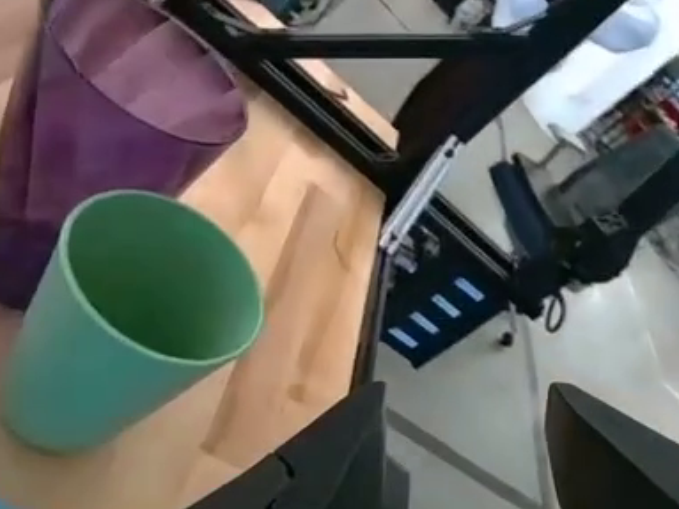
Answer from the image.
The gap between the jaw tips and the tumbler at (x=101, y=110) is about 20.1 cm.
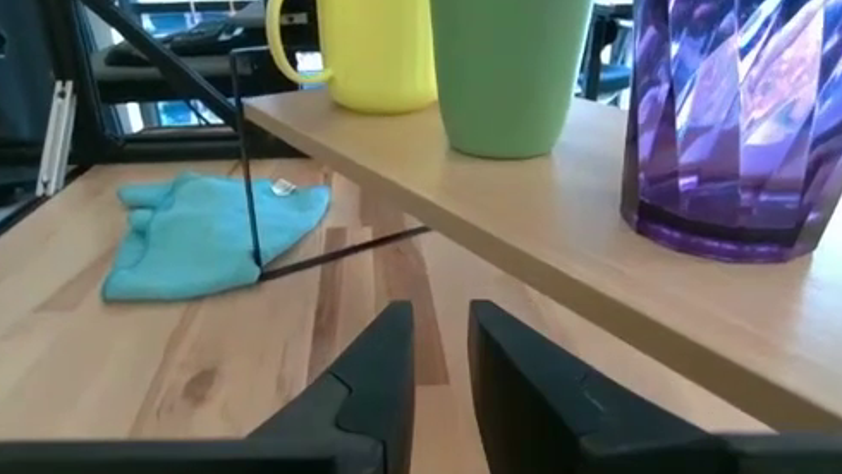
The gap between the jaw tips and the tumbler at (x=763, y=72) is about 11.1 cm.
